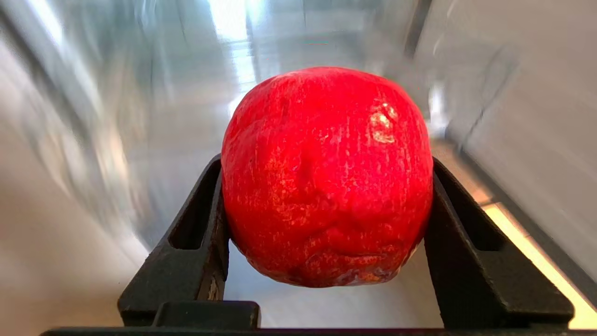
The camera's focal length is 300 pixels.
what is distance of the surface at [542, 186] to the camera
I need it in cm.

approximately 32.3 cm

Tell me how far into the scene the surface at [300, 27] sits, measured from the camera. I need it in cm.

approximately 53.0 cm

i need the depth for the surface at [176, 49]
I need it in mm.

approximately 472 mm

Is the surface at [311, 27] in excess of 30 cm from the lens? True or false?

true

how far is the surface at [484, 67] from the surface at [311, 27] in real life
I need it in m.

approximately 0.298 m

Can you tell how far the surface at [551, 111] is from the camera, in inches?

approximately 11.7 in

